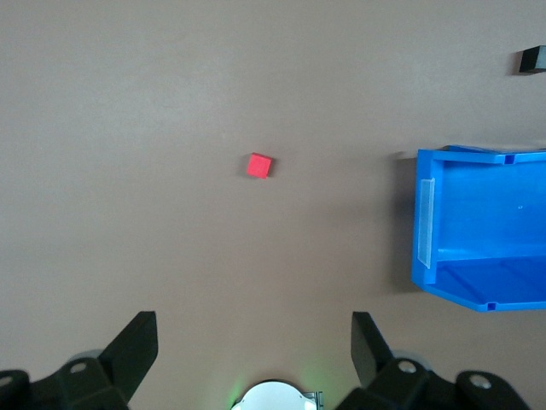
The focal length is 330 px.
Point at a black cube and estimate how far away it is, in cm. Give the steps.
Pixel: (530, 57)
Opposite edges: (532, 48), (532, 73)
Apparent size = 73 - 48 = 25 px
True size: about 3.9 cm
Distance from the camera = focal length * true size / apparent size = 330 * 3.9 / 25 = 51.5 cm
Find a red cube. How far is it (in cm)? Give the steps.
Pixel: (260, 162)
Opposite edges: (255, 177), (262, 154)
Apparent size = sqrt((262 - 255)^2 + (177 - 154)^2) = 24 px
True size: about 4.0 cm
Distance from the camera = focal length * true size / apparent size = 330 * 4.0 / 24 = 55.0 cm
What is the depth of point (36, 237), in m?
0.624
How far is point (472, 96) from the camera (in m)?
0.557
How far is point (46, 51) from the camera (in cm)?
55.1
